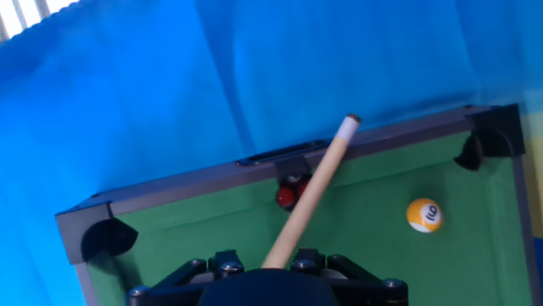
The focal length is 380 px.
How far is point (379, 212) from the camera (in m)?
0.308
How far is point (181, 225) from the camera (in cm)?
30.1
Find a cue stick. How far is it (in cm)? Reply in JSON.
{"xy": [294, 226], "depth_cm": 27.6}
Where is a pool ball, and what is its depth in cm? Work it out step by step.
Location: (425, 217)
Opposite edges: (424, 199), (424, 232)
Size in pixels = 232 - 199 = 33 px
Real size ≈ 2.5 cm
Distance from the camera = focal length × real size / size in pixels = 380 × 2.5 / 33 = 28.8 cm
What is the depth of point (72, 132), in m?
0.337
